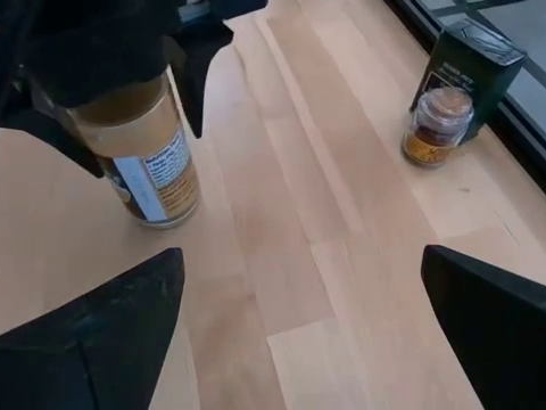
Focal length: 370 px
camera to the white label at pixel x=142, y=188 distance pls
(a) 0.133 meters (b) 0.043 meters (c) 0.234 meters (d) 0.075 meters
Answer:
(c)
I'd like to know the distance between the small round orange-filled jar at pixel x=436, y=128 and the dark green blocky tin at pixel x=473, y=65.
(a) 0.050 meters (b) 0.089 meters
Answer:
(a)
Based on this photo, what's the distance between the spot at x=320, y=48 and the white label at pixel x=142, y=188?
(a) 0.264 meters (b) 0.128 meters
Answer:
(a)
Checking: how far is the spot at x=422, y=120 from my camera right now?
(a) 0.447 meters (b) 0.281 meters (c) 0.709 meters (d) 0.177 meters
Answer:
(b)
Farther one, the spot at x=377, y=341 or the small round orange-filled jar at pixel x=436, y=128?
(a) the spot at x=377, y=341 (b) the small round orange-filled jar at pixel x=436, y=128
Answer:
(b)
